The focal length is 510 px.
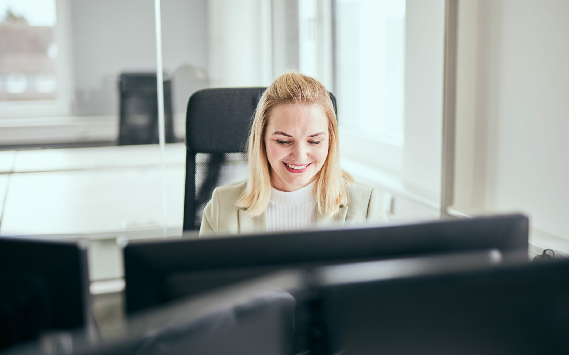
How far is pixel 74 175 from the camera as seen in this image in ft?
9.20

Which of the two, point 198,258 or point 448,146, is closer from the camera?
point 198,258

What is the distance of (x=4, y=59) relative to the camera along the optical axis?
103 inches

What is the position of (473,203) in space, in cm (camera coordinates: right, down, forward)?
(81, 11, 219)

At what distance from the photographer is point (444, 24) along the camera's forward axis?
2150 millimetres

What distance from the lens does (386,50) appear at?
9.53 feet

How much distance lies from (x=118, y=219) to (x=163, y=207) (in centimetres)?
26

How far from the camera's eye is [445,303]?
1.90 ft

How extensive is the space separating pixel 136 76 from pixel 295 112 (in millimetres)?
1601

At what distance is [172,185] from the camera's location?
290cm

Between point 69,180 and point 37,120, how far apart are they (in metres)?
0.36

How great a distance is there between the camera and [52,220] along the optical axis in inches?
110

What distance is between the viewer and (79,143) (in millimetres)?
2760

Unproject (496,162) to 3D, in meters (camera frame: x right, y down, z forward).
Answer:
(0.83, -0.06, 2.01)

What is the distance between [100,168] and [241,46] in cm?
102

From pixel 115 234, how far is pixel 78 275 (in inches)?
92.9

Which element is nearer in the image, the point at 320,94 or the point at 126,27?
the point at 320,94

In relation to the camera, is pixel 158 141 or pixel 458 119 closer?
pixel 458 119

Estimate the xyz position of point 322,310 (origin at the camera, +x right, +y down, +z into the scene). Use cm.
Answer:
(4, 15, 58)

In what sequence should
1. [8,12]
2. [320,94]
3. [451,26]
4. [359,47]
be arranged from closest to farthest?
[320,94], [451,26], [8,12], [359,47]

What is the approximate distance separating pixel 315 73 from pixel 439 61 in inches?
43.6

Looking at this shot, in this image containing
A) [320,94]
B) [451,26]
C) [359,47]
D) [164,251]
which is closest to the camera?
[164,251]

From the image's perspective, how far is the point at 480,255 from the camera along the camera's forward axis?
2.36 ft
